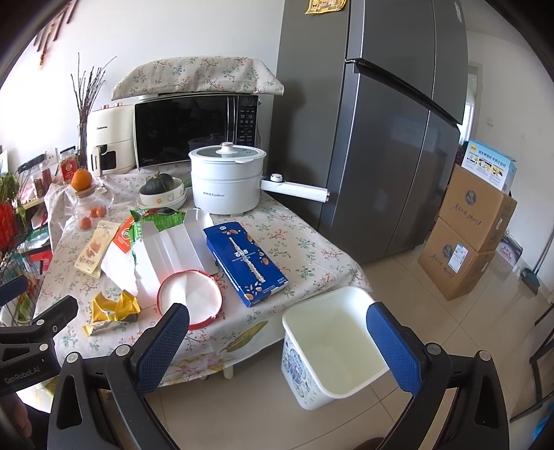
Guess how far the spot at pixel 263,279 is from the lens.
Around 38.3 cm
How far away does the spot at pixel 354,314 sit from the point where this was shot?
Around 50.4 cm
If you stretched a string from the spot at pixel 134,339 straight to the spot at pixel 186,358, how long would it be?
Around 10.0 cm
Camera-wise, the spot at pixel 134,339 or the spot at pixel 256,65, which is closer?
The spot at pixel 134,339
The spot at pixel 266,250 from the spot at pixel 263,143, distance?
Around 77.9 cm
